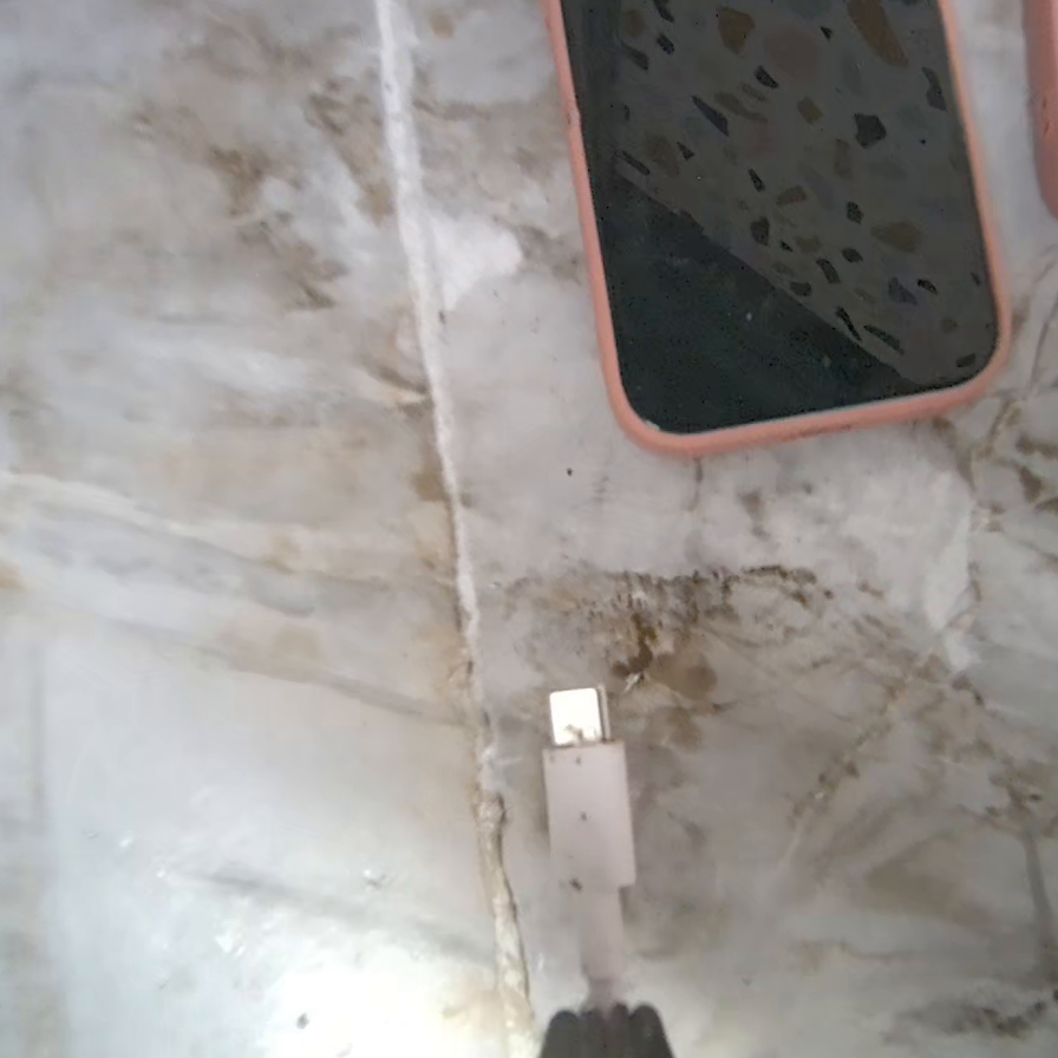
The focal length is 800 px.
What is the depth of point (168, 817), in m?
0.146
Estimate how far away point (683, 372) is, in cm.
14.2
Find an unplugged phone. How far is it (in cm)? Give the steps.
Location: (794, 261)
Endpoints: (578, 180), (966, 117)
Span in pixels = sqrt((966 - 578)^2 + (180 - 117)^2) = 393 px
Actual span: about 7.2 cm
Depth = focal length * actual span / span in pixels = 800 * 7.2 / 393 = 14.7 cm
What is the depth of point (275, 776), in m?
0.146
